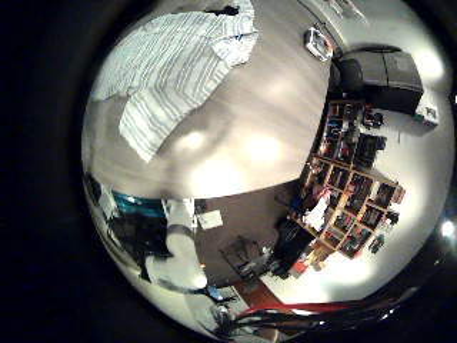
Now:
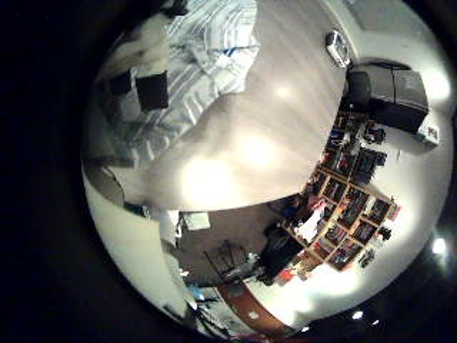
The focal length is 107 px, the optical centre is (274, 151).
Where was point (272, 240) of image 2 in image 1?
[283, 233]
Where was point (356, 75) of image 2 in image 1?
[345, 63]
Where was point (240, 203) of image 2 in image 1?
[245, 188]
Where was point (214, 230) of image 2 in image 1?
[227, 228]
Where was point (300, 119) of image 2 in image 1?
[287, 114]
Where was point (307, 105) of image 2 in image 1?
[292, 101]
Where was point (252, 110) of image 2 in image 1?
[244, 113]
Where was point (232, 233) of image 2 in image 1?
[244, 229]
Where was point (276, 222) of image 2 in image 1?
[286, 215]
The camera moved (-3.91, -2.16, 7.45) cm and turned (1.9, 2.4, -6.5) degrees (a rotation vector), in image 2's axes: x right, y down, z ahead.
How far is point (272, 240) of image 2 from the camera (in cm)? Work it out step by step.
Match in image 1: (283, 233)
Lens distortion: too large to triangulate
Depth by eye ≈ 152.3 cm
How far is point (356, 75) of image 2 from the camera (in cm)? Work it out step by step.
Match in image 1: (345, 63)
Lens distortion: too large to triangulate
Depth by eye ≈ 91.3 cm
